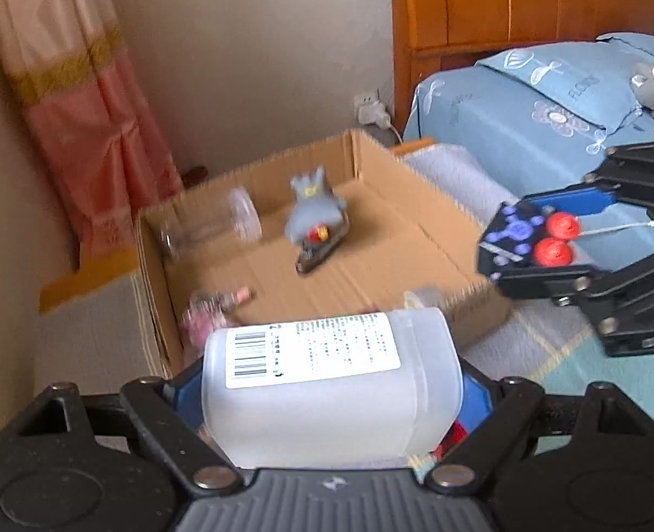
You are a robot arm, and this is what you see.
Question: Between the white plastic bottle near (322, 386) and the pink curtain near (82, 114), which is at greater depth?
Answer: the pink curtain

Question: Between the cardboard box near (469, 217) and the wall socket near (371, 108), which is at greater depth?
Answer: the wall socket

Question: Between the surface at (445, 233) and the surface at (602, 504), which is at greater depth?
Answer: the surface at (445, 233)

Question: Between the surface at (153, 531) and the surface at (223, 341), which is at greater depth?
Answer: the surface at (223, 341)

